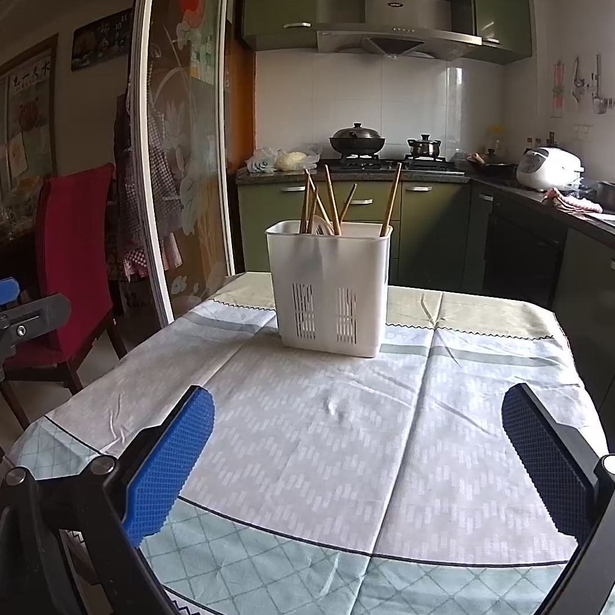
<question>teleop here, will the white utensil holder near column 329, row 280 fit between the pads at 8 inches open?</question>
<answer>yes</answer>
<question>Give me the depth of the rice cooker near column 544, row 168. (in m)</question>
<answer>1.366</answer>
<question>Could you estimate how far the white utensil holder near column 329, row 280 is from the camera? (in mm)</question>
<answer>405</answer>
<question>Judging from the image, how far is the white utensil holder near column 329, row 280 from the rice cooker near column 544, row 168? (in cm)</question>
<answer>141.7</answer>
